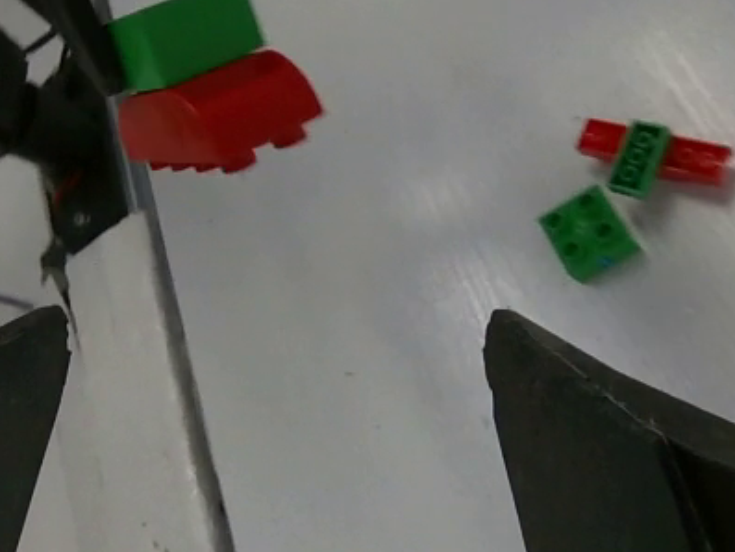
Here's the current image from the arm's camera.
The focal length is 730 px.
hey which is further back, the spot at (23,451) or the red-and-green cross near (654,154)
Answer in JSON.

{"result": "red-and-green cross near (654,154)"}

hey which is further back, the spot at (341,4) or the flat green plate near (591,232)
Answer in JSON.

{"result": "spot at (341,4)"}

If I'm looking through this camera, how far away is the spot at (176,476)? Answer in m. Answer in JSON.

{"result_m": 0.453}

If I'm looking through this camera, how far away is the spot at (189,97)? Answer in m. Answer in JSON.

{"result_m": 0.169}

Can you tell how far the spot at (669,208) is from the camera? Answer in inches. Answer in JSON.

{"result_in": 13.2}

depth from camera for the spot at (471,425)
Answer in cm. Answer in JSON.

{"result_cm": 36.3}

